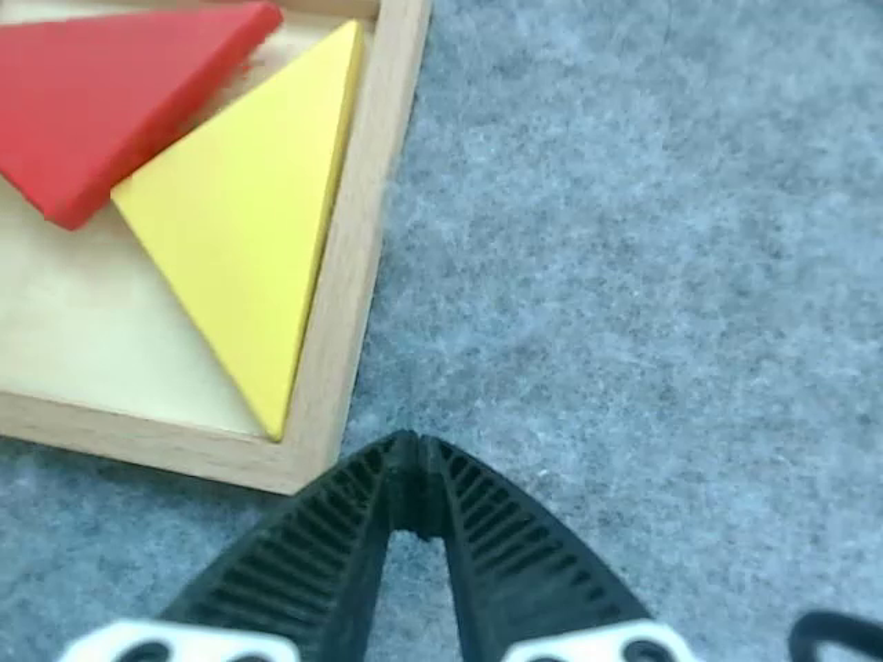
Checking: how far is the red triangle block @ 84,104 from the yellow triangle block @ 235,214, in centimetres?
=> ~4.3 centimeters.
